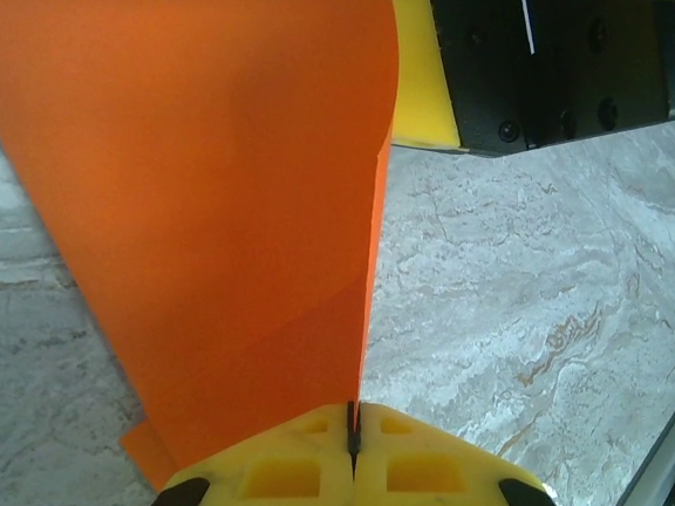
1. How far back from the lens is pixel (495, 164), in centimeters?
about 19.2 centimeters
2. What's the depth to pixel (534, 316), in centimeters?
about 19.3 centimeters
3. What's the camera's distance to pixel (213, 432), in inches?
about 4.0 inches
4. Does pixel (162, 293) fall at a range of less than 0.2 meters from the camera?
yes
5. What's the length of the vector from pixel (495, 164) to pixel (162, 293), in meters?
about 0.146 meters
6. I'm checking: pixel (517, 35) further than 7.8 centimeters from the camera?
yes
